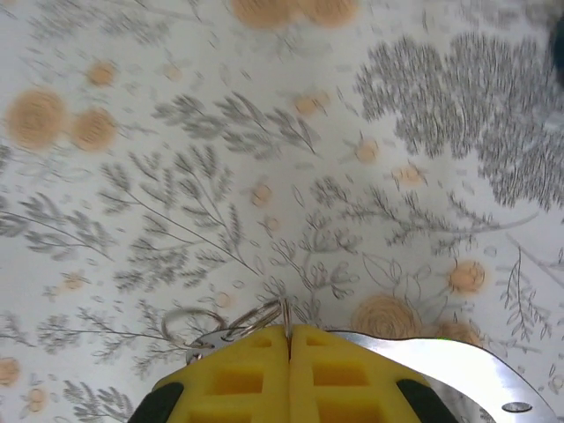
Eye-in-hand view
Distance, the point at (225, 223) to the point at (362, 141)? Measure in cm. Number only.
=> 9.7
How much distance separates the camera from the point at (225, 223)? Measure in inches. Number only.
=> 8.3
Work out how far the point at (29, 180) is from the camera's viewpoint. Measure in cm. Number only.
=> 22.4
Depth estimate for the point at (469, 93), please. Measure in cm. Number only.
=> 20.6
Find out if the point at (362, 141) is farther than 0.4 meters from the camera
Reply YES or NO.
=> NO
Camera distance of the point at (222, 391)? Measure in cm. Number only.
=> 7.2
